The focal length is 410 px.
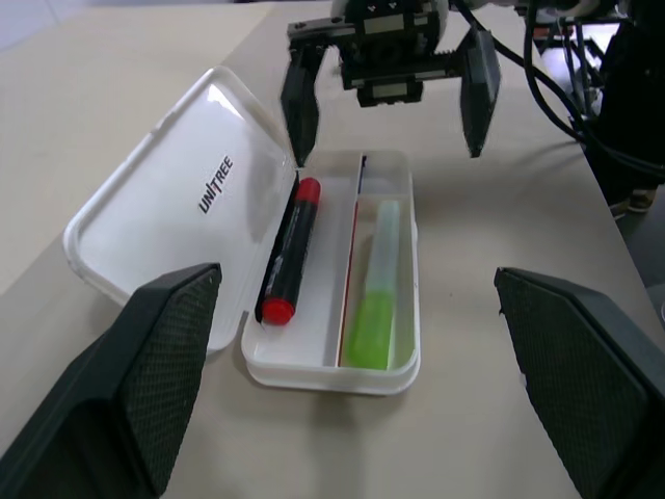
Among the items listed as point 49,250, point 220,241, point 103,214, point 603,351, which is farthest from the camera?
point 49,250

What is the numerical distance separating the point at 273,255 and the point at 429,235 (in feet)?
0.321

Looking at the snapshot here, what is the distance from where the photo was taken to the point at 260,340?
0.697 feet

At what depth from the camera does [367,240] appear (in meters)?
0.263

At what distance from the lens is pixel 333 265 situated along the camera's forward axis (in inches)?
9.86

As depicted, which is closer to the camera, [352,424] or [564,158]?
[352,424]

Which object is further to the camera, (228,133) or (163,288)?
(228,133)

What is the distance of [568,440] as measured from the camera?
0.239 ft

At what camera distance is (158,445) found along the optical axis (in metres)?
0.067

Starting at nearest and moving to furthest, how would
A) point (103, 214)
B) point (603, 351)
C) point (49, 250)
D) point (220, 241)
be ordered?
1. point (603, 351)
2. point (103, 214)
3. point (220, 241)
4. point (49, 250)

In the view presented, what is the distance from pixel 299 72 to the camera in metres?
0.214

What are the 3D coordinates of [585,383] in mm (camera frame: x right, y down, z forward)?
(43, 22, 68)

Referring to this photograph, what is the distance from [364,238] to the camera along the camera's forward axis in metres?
0.264

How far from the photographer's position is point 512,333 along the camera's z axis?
0.313 ft

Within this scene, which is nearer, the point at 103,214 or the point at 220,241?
the point at 103,214

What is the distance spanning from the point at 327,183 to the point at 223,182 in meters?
0.100

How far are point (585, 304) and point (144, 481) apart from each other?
79 mm

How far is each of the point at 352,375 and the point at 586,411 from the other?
12.8cm

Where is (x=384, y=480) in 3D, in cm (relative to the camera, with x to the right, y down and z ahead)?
(2.1, 9.1, 16.1)

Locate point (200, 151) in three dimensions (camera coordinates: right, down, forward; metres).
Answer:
(-0.070, -0.053, 0.215)

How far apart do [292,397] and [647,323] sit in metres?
0.179

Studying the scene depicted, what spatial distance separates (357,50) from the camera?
22.2 cm

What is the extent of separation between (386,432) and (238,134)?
0.603 ft
